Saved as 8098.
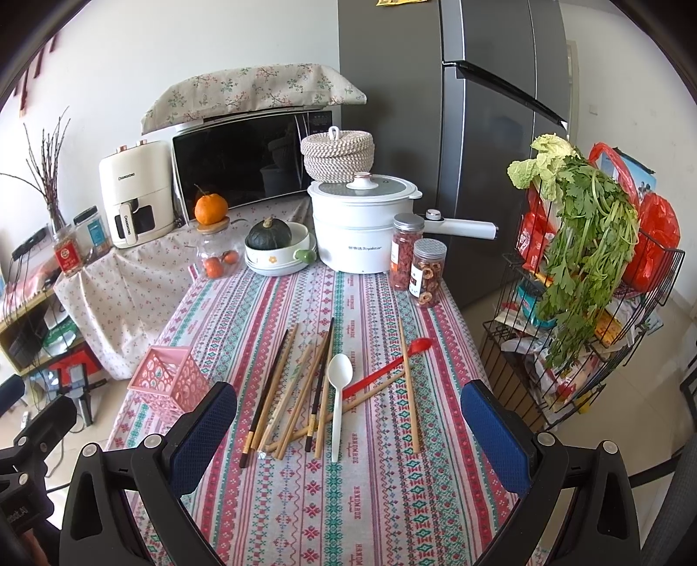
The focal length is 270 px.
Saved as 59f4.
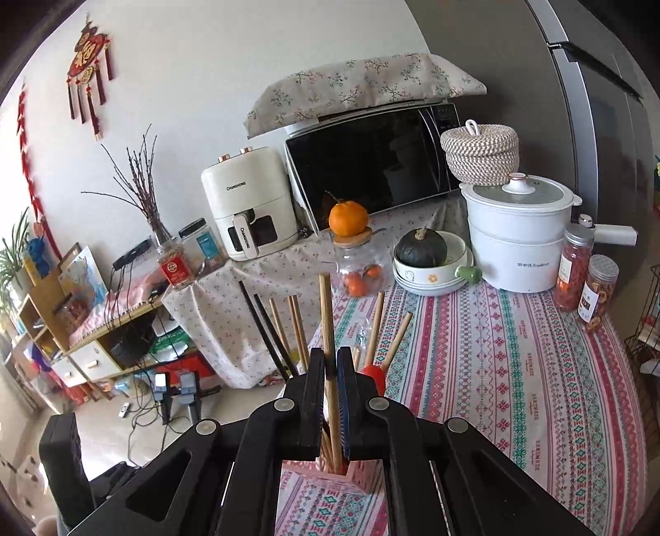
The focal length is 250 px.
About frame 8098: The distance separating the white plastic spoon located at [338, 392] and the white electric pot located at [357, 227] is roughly 30.2cm.
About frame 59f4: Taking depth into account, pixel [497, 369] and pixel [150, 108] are 123.9cm apart.
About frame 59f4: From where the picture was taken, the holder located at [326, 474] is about 17.6cm away.
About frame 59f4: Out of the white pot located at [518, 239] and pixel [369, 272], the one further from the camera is pixel [369, 272].
